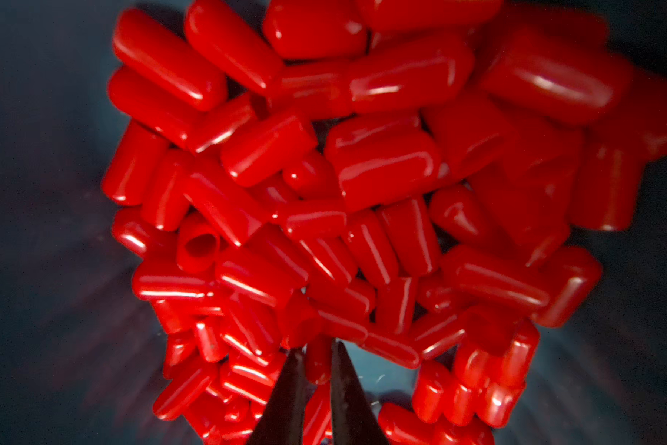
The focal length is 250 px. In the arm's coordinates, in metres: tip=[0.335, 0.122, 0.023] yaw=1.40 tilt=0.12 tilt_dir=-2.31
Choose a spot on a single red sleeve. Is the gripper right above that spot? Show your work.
Single red sleeve: pixel (317, 365)
Where the gripper would land: (316, 358)
Error right in the picture ≈ 0.002 m
Error up in the picture ≈ 0.002 m
Picture right, in the arm's axes = (cos(yaw), sin(yaw)) = (cos(1.40), sin(1.40)) = (0.170, 0.985)
Picture up, in the arm's axes = (-sin(yaw), cos(yaw)) = (-0.985, 0.170)
Move = error right × picture right + error up × picture up = 0.002 × (0.170, 0.985) + 0.002 × (-0.985, 0.170) = (-0.002, 0.002) m
Target = tip + move = (0.335, 0.122) + (-0.002, 0.002) = (0.333, 0.124) m
Distance to move = √((-0.002)² + 0.002²) = 0.003 m
Lined up (within 0.02 m)? 0.003 < 0.02, so yes
